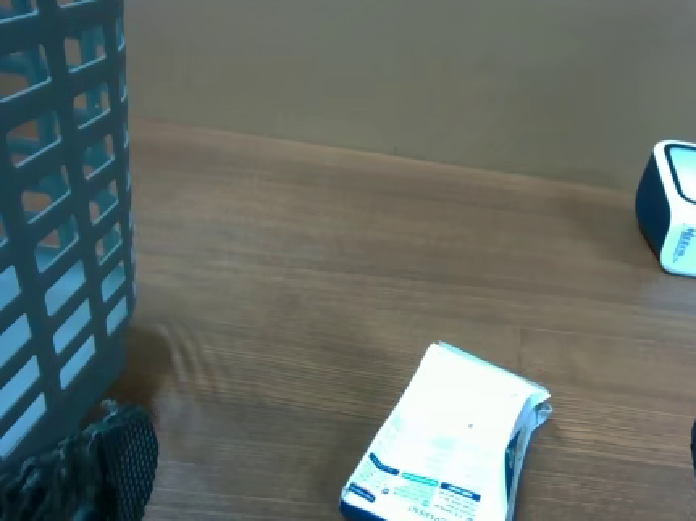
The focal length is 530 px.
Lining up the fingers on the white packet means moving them 4 millimetres to the right and 138 millimetres down.
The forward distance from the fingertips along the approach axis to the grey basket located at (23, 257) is 96 millimetres.
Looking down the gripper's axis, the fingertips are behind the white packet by 105 millimetres.
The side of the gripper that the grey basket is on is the left.
